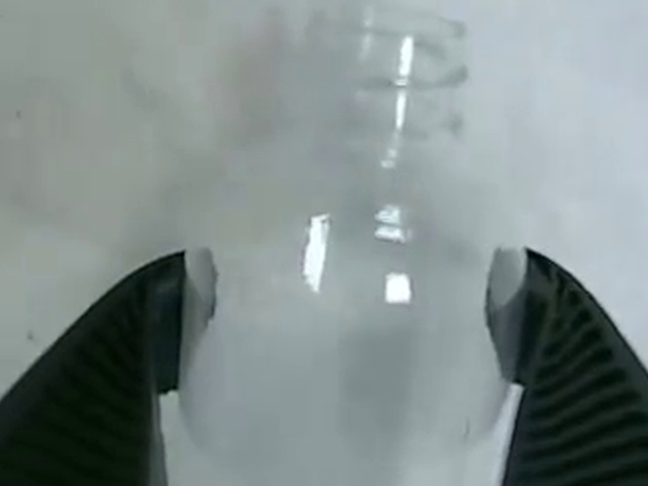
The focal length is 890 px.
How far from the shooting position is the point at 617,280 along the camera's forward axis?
0.137 metres

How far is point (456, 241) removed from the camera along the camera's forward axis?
5.34 inches

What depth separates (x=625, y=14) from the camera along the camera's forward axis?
0.123 meters

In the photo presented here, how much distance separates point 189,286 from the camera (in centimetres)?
13.1

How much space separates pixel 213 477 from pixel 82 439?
0.058 meters

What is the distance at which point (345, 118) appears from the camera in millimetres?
132

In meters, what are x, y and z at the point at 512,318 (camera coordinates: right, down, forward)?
(0.027, 0.011, 0.129)

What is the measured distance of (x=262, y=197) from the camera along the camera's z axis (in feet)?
0.450

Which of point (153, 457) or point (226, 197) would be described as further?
point (226, 197)

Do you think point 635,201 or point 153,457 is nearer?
point 153,457

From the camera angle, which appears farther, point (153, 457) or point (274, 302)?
point (274, 302)

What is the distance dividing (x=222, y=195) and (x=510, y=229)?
4.5 cm

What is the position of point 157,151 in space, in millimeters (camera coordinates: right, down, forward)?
(-26, -14, 138)

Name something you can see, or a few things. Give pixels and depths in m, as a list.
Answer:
- uncapped bottle (383,129): 0.132 m

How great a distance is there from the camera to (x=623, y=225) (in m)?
0.134

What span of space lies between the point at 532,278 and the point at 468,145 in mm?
22

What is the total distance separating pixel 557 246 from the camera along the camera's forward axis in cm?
13.7
